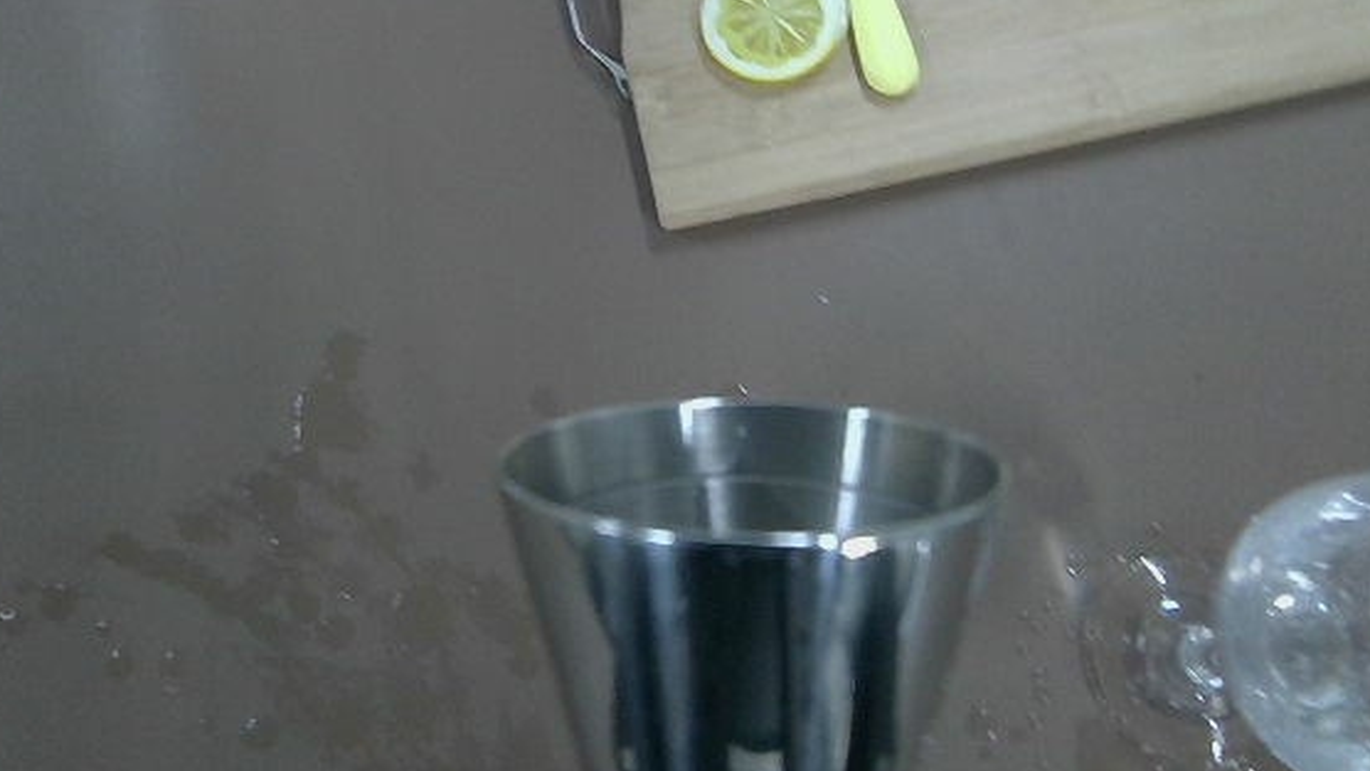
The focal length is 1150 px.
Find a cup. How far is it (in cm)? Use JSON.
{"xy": [735, 681], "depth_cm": 22.2}
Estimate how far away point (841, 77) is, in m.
0.475
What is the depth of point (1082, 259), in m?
0.454
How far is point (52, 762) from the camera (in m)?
0.425
